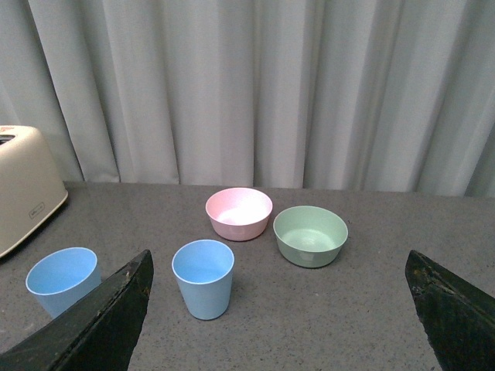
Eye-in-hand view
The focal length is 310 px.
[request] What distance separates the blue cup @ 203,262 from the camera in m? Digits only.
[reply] 0.426
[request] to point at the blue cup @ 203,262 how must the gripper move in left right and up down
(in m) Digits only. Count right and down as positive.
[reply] (-0.070, +0.231)
